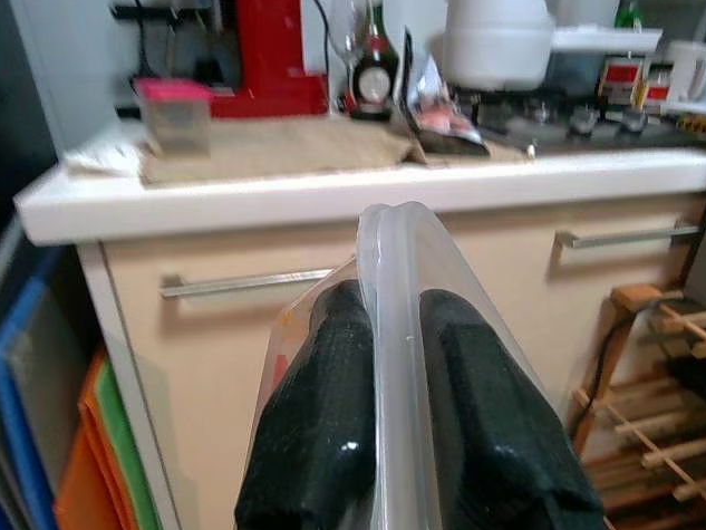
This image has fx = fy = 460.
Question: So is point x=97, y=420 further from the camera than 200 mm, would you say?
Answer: yes

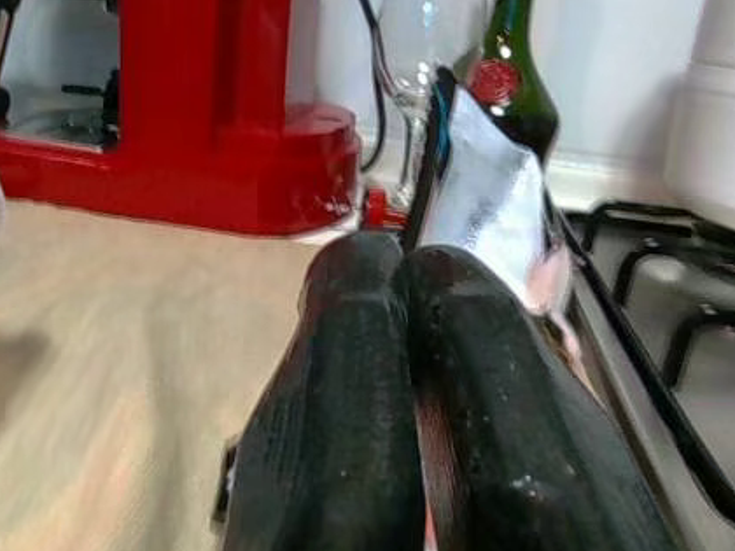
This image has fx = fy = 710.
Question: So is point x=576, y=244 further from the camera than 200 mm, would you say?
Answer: yes

